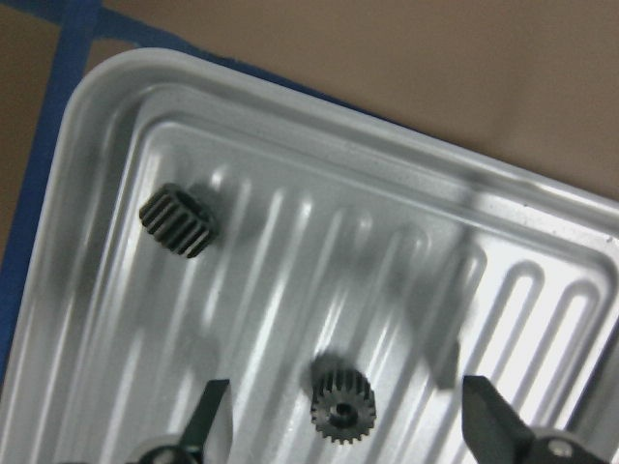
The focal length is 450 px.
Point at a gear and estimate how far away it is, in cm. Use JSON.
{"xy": [342, 403], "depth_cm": 15.0}
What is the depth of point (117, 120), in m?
0.139
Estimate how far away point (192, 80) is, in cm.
13.3
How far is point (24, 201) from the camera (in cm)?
14.7
